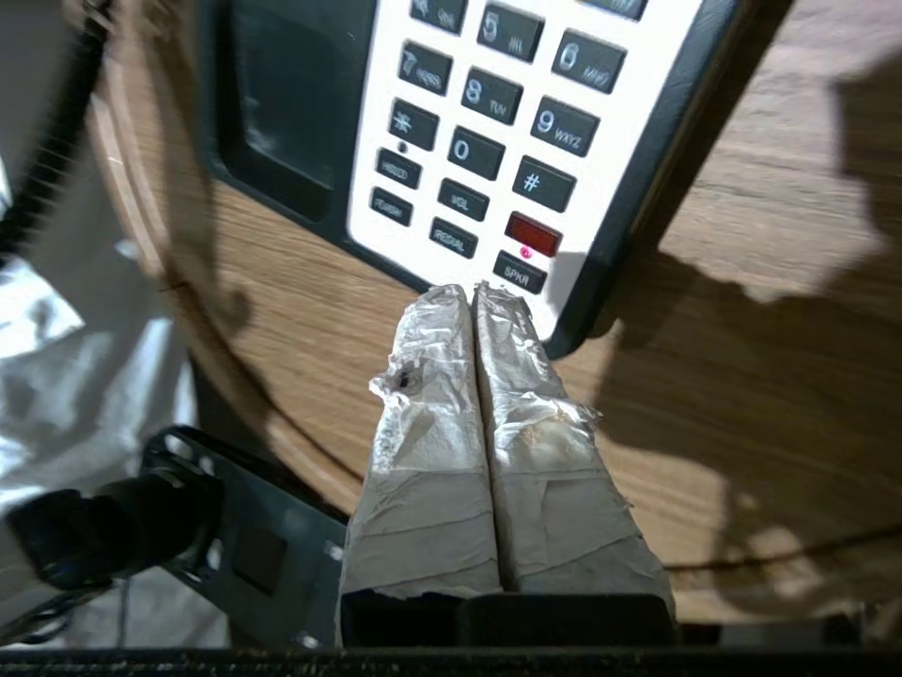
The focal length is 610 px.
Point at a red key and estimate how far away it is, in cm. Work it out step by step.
Pixel: (533, 233)
Opposite edges: (508, 222), (559, 247)
Apparent span = √((559 − 508)² + (247 − 222)²) = 57 px
True span ≈ 1.5 cm
Distance = focal length × true span / apparent span = 610 × 1.5 / 57 = 16.1 cm
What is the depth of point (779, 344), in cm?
16.6
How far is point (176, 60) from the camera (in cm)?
24.5
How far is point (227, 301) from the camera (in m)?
0.281
